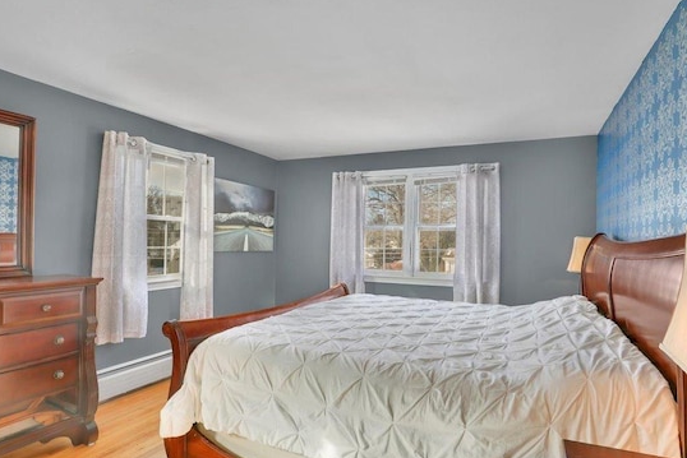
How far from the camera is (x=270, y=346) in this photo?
1797 mm

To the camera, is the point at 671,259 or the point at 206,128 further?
the point at 206,128

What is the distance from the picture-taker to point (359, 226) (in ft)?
15.5

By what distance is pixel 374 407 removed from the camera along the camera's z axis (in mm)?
1458

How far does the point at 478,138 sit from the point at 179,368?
344cm

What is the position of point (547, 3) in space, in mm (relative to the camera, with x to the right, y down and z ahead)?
(935, -1032, 1757)

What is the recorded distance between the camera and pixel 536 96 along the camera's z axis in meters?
2.83

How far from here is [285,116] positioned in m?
3.45

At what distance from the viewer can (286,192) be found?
5290 mm

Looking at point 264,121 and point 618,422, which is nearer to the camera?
point 618,422

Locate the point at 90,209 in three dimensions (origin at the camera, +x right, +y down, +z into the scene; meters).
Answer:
(-2.02, -0.15, 3.17)

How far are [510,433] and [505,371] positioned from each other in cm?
24

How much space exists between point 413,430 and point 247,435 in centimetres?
77

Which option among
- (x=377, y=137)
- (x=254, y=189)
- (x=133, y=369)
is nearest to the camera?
(x=133, y=369)

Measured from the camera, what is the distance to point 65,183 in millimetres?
3029

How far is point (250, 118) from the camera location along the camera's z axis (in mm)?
3519

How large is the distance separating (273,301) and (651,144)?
441 cm

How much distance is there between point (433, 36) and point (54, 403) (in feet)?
10.5

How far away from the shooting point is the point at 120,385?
3.25 m

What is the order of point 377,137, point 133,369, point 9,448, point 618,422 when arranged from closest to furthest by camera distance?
point 618,422 → point 9,448 → point 133,369 → point 377,137

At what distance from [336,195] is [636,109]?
3.13 meters

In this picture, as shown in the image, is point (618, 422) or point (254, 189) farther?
point (254, 189)

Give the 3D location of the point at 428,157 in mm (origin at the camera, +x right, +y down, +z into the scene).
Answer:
(994, -826, 4456)
